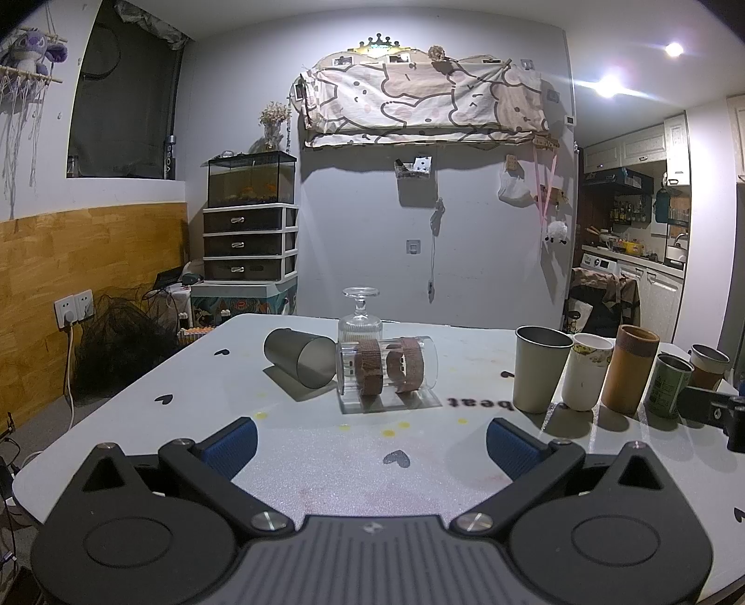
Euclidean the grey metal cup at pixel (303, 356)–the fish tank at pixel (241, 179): 98.0 cm
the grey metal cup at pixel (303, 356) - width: 6.6 cm
